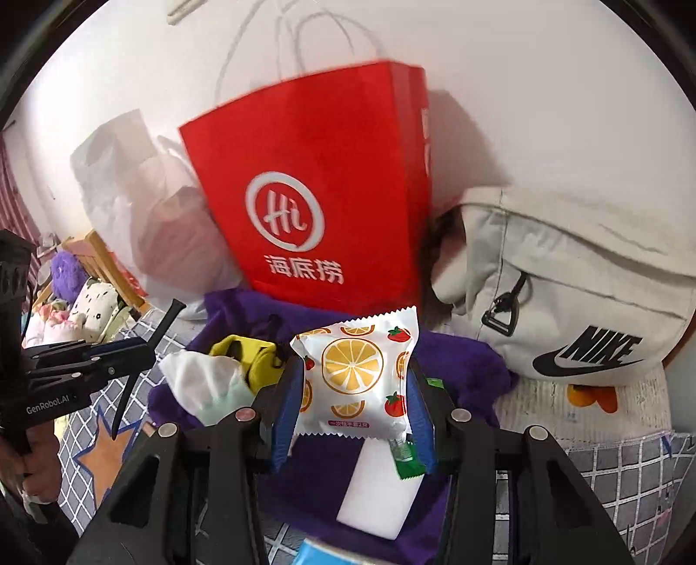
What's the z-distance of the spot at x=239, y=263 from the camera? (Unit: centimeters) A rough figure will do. 32 cm
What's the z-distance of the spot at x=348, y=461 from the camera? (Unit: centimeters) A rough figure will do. 21 cm
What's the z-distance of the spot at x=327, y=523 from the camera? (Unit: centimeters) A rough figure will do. 16 cm
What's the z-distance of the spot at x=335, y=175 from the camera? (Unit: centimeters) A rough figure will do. 19 cm
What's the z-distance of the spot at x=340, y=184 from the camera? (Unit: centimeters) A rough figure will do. 19 cm
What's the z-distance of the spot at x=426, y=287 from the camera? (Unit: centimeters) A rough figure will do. 29 cm
